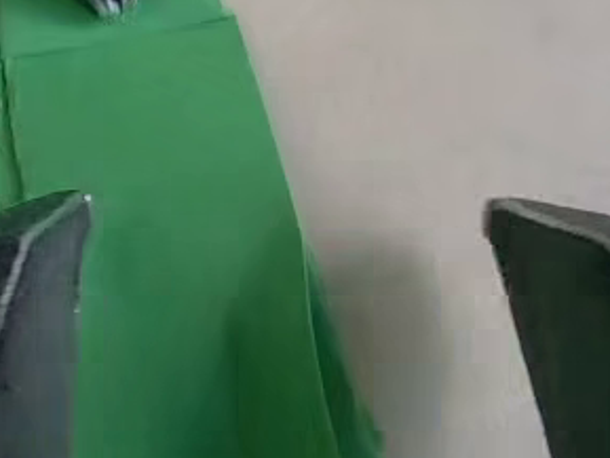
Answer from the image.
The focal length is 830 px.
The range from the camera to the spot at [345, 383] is 0.104m.
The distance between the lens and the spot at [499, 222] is 0.109m.
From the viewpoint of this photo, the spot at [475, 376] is 0.107m away.
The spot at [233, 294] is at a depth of 0.108m.
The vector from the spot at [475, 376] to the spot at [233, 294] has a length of 0.032m.
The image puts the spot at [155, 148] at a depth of 0.115m.
